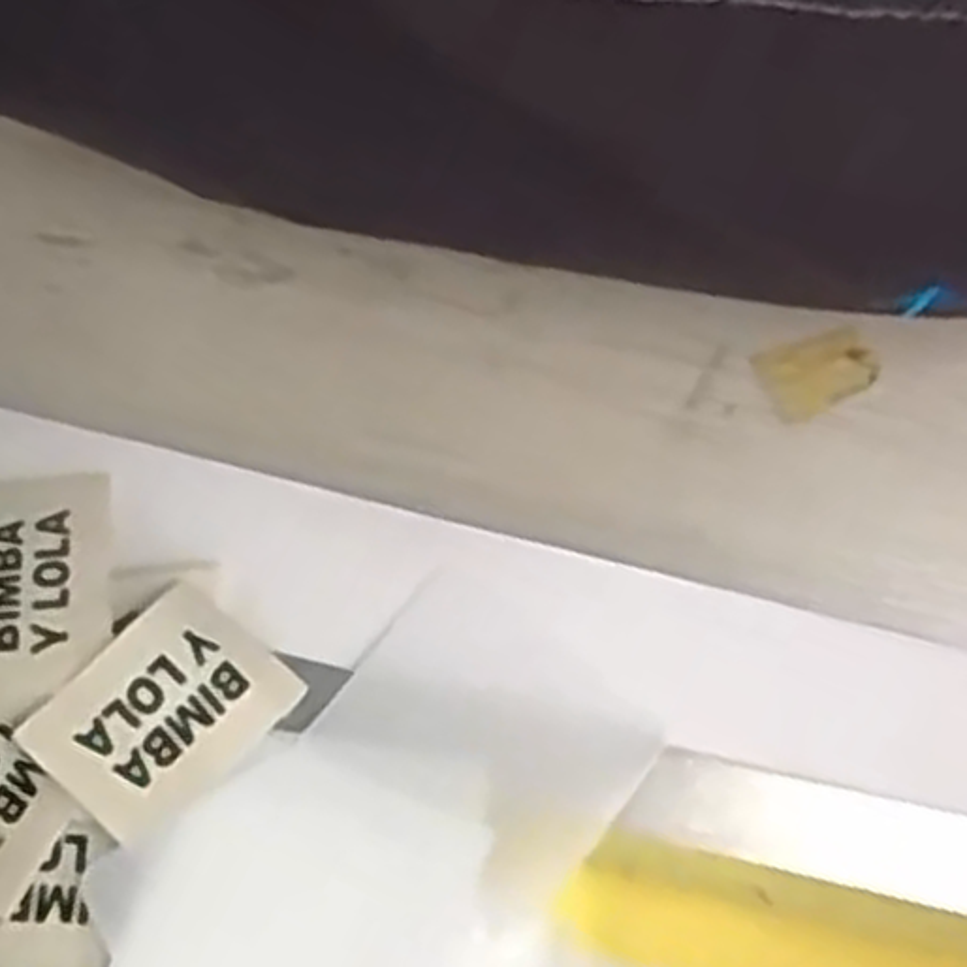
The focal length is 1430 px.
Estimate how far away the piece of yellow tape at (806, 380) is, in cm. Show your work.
Edges: (766, 394), (864, 342)
True size ≈ 2.5 cm
Size in pixels = √((864 − 766)² + (394 − 342)²) = 111 px
Depth = focal length × true size / size in pixels = 1430 × 2.5 / 111 = 32.2 cm
